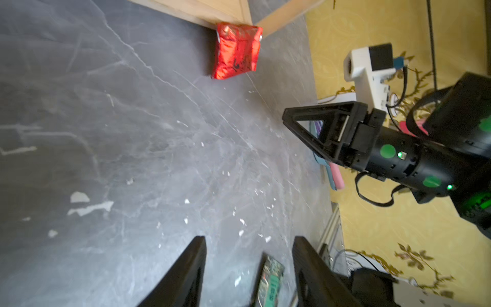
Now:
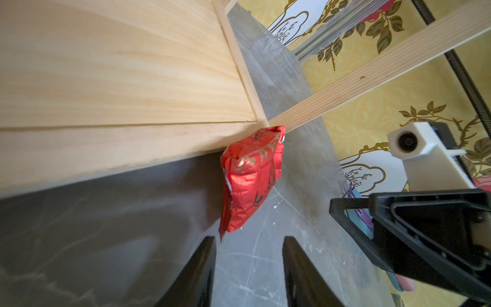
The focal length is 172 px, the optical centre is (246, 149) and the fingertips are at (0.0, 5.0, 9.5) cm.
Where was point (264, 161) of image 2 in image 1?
[241, 37]
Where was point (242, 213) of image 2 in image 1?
[225, 69]
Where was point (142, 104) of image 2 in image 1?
out of view
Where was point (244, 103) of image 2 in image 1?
[236, 5]
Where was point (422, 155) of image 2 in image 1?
[355, 78]
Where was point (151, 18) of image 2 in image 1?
out of view
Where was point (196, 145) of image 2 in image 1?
[201, 15]
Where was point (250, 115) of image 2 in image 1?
[239, 16]
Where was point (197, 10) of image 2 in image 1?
out of view
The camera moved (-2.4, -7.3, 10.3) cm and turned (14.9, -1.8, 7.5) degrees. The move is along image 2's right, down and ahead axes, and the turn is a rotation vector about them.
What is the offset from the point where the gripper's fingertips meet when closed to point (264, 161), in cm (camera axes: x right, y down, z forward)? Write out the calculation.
In image 1: (241, 37)
Lens distortion: small, but non-square pixels can throw off triangulation
Depth ≈ 11.6 cm
Right of the camera = (x − centre x) × depth ÷ focal length = (264 − 246) × 11.6 ÷ 172 = 1.2 cm
Down from the camera = (y − centre y) × depth ÷ focal length = (161 − 149) × 11.6 ÷ 172 = 0.8 cm
Offset = (right, down, depth) − fingertips = (1.2, 0.8, 11.6) − (0.0, 5.0, 9.5) = (1.2, -4.2, 2.1) cm
If I closed now, would that point be between the fingertips? no
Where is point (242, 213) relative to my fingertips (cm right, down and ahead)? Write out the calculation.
In image 1: (225, 69)
Lens distortion: small, but non-square pixels can throw off triangulation
Depth ≈ 11.4 cm
Right of the camera ≈ -0.3 cm
Down from the camera ≈ 4.0 cm
Offset = (right, down, depth) − fingertips = (-0.3, 4.0, 11.4) − (0.0, 5.0, 9.5) = (-0.3, -1.0, 1.9) cm
If I closed now, would that point be between the fingertips? no
